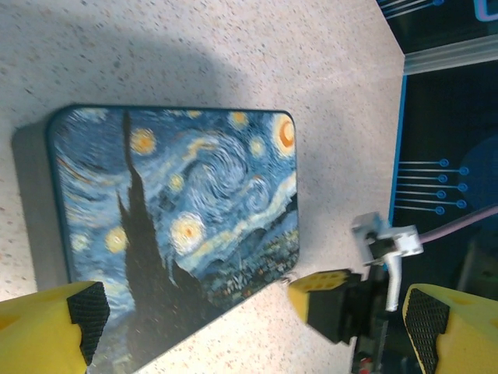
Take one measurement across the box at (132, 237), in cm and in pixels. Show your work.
True size ≈ 18.2 cm
Edge pixels: (30, 241), (297, 232)
Size in pixels = √((297 - 30)² + (241 - 232)²) = 267 px
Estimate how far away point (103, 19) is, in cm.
20.0
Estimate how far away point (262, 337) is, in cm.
34.9
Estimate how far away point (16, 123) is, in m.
0.167
